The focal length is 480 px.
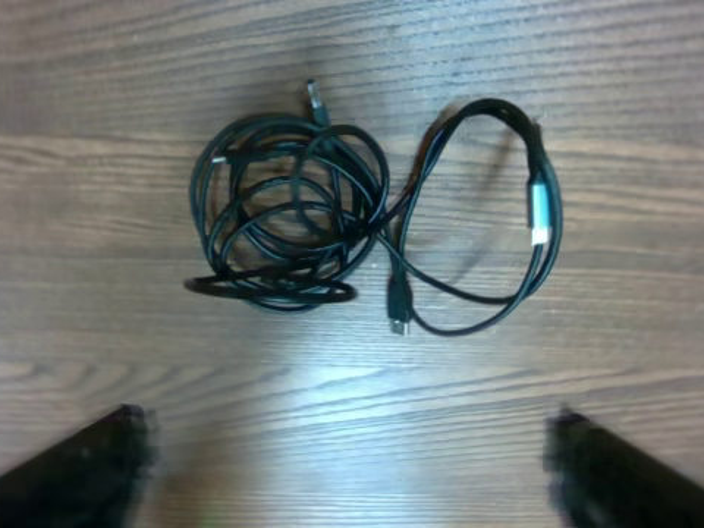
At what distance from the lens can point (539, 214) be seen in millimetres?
284

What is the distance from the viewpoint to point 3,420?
0.365 meters

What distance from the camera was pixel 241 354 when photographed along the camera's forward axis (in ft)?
1.123

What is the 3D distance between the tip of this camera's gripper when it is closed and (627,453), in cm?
4.8

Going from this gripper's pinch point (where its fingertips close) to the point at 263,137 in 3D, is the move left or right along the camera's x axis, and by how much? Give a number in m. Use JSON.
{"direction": "left", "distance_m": 0.053}

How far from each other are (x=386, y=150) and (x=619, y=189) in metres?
0.150

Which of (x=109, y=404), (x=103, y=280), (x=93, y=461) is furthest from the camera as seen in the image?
(x=109, y=404)

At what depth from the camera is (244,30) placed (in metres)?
0.268

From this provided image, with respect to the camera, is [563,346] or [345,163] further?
[563,346]

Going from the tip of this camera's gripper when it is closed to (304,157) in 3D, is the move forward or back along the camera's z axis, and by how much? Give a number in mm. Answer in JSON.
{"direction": "forward", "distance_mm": 187}

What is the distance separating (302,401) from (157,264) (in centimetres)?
14.3

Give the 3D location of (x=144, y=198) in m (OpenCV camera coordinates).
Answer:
(-0.131, -0.041, 0.302)

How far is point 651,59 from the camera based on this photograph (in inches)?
10.65

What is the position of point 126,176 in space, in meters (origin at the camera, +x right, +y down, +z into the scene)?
(-0.140, -0.054, 0.297)

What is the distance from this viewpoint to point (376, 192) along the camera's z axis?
293 mm

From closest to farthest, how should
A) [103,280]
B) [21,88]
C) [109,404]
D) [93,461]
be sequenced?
[93,461] < [21,88] < [103,280] < [109,404]

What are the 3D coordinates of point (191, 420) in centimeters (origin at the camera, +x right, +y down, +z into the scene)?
(-12.2, 11.9, 36.3)

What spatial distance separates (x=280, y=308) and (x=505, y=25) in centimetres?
22.0

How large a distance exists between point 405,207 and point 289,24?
0.408 feet

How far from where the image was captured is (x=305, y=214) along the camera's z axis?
0.301m

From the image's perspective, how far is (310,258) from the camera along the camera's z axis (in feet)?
1.022

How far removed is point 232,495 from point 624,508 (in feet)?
1.246

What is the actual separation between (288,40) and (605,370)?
311 mm

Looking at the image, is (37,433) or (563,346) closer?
(563,346)

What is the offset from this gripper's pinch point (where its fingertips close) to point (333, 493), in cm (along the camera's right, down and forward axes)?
(-1.5, 15.4, 29.3)

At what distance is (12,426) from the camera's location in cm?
36.6

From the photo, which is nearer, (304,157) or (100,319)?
(304,157)
